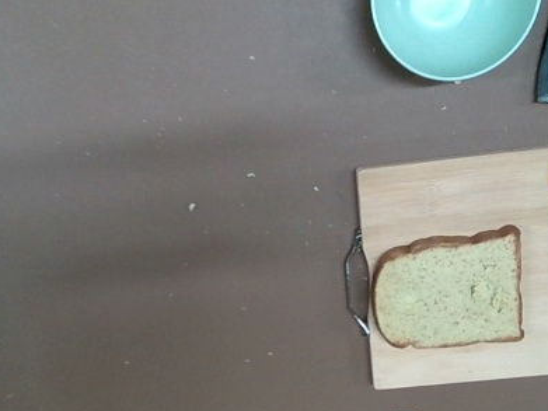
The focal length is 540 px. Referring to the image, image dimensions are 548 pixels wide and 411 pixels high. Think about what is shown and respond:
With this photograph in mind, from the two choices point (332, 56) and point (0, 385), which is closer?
point (332, 56)

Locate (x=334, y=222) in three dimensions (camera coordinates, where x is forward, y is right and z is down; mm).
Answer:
(533, 59, 17)

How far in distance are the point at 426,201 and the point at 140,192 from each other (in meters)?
0.275

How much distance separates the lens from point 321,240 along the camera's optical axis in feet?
1.765

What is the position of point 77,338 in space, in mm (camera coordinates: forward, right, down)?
(572, -210, 143)

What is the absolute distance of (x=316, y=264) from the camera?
0.544 meters

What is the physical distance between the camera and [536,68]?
491 millimetres

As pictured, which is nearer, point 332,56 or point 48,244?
point 332,56

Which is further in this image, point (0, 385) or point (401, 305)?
point (0, 385)

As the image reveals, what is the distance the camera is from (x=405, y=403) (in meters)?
0.578

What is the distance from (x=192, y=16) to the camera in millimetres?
488

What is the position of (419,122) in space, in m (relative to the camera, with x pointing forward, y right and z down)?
(0.507, 0.135, -0.076)

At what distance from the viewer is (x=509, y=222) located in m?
0.517

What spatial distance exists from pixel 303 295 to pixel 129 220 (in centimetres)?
19.0

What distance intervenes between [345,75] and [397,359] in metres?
0.291

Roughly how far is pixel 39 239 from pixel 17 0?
0.739ft

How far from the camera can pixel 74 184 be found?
53.0cm

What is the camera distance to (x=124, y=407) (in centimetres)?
59.2

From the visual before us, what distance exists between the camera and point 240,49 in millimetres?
495

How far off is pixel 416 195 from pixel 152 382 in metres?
0.342

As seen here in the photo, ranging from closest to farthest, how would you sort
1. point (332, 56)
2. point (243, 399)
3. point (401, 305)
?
point (332, 56)
point (401, 305)
point (243, 399)

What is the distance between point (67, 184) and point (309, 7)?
11.12 inches

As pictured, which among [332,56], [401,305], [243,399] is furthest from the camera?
[243,399]
